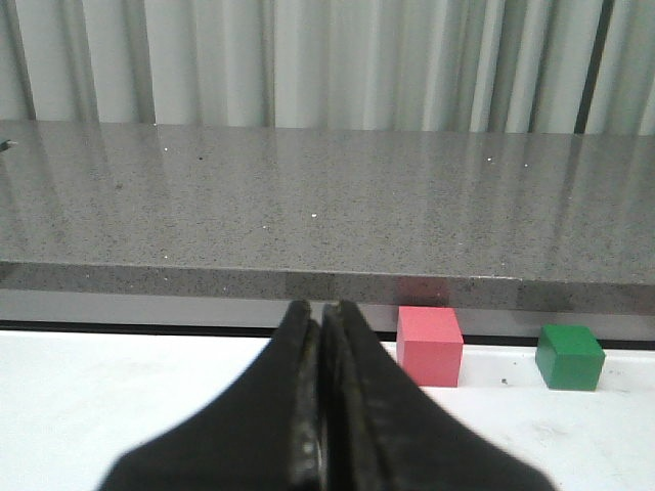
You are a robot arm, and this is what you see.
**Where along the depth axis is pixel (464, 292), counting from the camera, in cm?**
56.6

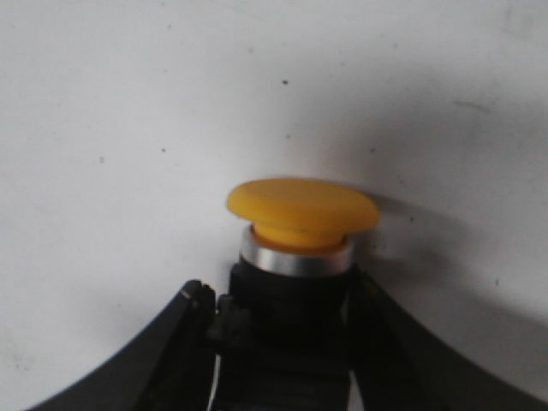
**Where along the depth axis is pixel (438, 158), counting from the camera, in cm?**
11.9

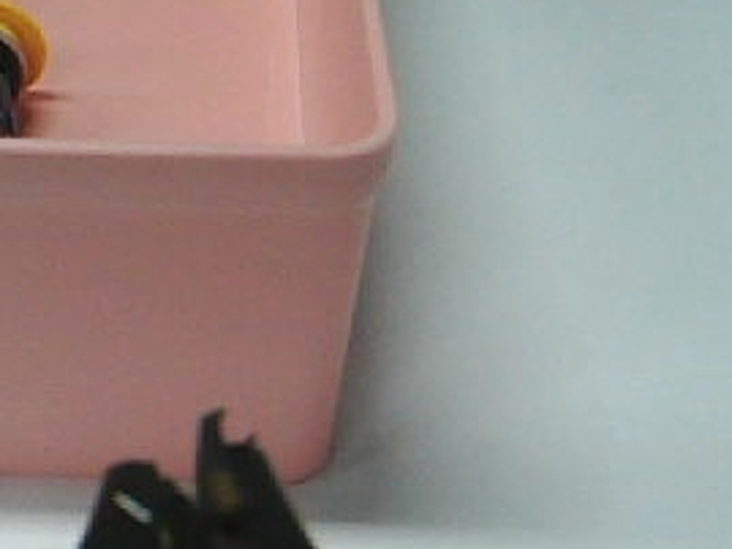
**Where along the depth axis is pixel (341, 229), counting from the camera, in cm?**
27.5

